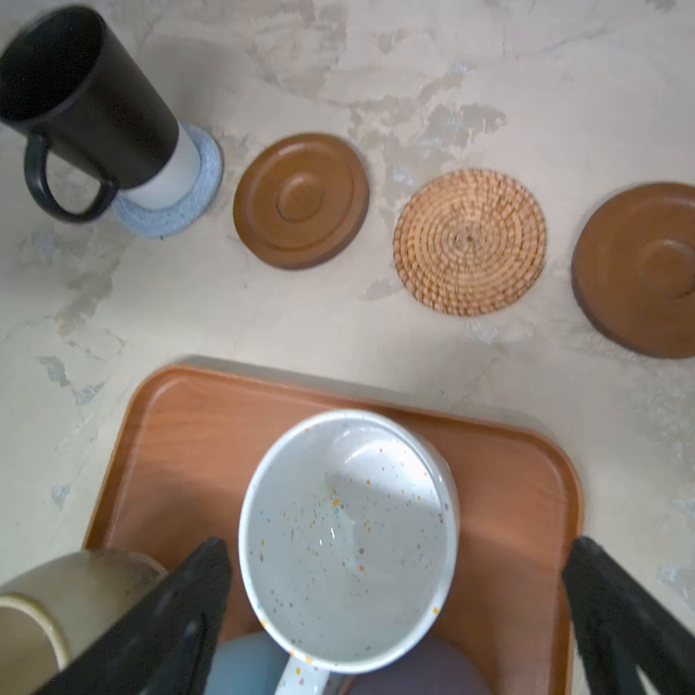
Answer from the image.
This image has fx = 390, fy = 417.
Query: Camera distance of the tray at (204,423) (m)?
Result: I'd estimate 0.280 metres.
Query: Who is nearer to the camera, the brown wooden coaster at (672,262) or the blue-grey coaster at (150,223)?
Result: The nearer one is the brown wooden coaster.
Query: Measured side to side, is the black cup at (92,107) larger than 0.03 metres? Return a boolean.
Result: true
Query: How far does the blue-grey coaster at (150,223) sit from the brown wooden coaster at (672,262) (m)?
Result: The distance is about 0.395 metres.
